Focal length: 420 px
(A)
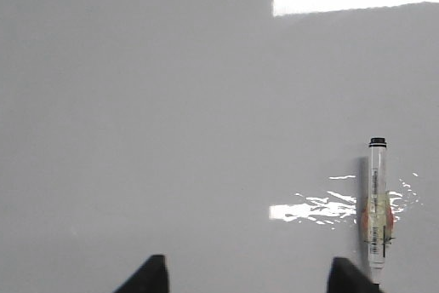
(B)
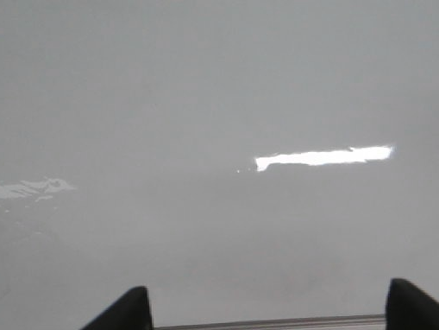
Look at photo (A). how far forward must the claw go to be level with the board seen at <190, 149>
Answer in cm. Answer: 29
